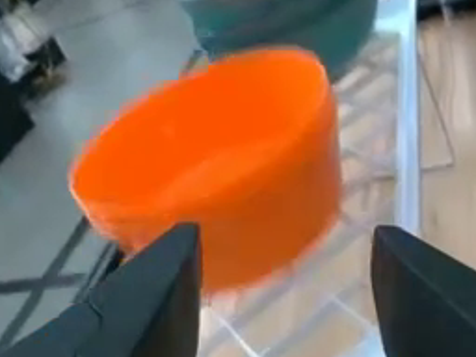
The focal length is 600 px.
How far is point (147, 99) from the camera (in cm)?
30.5
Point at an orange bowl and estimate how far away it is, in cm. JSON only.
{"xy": [214, 157], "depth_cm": 31.0}
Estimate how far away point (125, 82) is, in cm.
400.2
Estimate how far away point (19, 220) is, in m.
2.866
